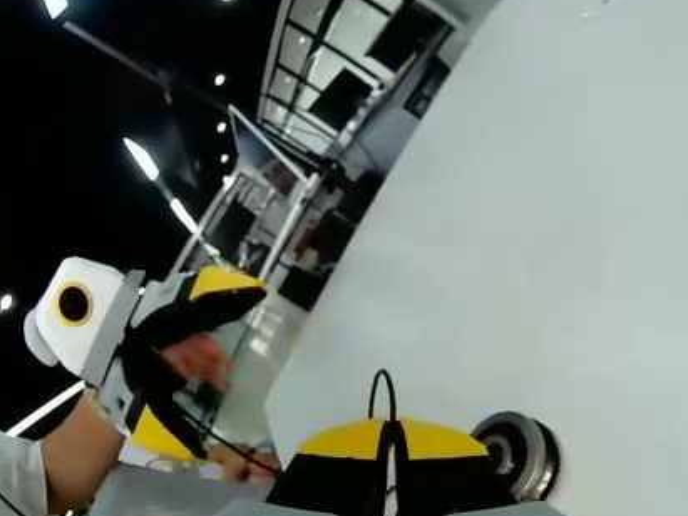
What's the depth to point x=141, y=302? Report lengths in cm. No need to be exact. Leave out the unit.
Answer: 21
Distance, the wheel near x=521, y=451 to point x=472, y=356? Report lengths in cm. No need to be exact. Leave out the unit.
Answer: 9
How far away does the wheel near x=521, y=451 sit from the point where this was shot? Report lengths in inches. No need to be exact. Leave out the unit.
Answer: 4
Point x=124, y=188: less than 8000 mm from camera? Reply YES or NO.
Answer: YES.
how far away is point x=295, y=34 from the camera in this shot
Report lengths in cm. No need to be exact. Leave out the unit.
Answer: 357
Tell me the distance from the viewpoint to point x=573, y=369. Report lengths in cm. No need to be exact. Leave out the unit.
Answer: 12
